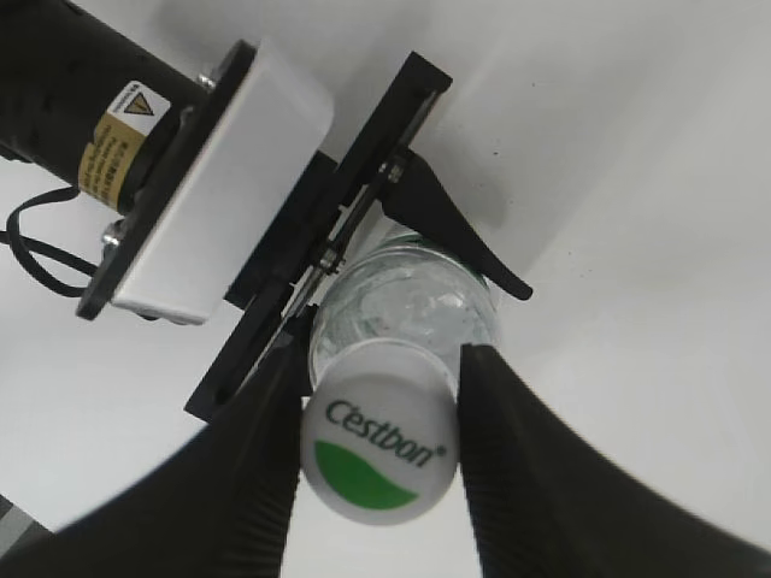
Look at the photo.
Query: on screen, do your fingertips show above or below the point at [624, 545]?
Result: above
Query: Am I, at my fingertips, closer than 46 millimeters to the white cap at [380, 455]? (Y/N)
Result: Y
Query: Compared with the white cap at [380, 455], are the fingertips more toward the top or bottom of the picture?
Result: top
